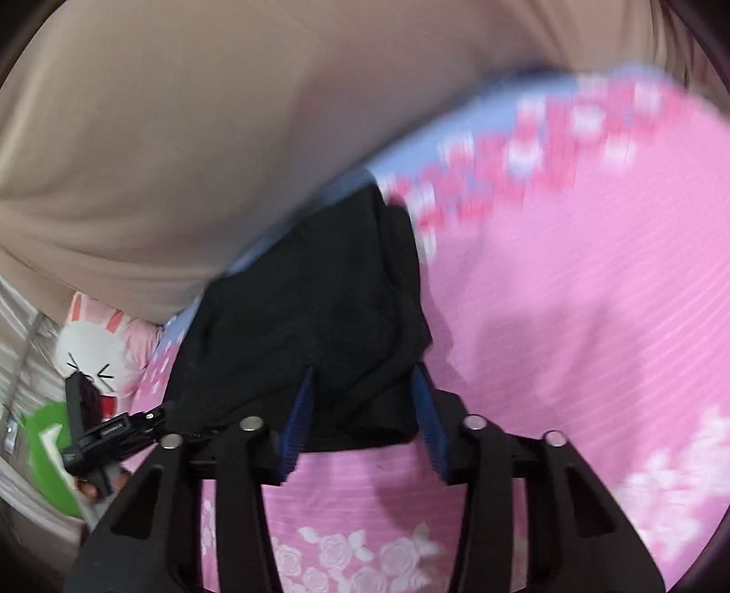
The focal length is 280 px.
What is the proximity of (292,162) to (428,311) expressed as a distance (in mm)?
225

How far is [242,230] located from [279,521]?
0.315 m

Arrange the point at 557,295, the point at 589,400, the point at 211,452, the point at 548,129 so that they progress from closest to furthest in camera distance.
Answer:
the point at 211,452
the point at 589,400
the point at 557,295
the point at 548,129

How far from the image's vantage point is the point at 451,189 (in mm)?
216

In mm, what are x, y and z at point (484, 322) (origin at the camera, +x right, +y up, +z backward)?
(66, -11, -146)

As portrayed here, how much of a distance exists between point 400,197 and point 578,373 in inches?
8.36

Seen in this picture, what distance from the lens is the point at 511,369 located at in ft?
0.407

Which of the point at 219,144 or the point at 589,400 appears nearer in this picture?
the point at 589,400

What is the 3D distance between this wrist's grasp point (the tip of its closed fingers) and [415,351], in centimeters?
2.7

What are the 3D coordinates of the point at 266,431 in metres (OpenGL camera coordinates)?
(-0.031, -0.040, -0.076)

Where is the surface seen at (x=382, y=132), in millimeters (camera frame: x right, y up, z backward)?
(20, 201, -286)

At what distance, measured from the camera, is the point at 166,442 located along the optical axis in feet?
0.200

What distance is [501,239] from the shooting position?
0.165 meters

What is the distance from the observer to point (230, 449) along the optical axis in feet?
0.210

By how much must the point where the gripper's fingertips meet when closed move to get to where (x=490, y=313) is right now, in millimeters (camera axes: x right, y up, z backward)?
(69, 30, -18)

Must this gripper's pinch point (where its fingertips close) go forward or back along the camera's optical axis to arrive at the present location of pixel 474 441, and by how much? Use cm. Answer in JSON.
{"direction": "back", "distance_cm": 6.0}

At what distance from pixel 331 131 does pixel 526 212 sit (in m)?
0.221

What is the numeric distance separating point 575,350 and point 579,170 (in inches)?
5.50

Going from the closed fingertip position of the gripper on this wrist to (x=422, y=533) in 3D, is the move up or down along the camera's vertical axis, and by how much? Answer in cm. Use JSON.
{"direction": "down", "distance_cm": 7.8}

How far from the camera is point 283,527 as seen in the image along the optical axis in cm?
14.5

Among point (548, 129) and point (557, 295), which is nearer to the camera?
point (557, 295)

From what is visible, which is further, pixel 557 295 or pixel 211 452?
pixel 557 295

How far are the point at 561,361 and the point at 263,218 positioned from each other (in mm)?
323

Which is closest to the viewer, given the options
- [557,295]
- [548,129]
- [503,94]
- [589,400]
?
[589,400]

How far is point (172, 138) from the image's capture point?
204 mm

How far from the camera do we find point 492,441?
0.067 metres

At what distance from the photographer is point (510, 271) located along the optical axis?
151 mm
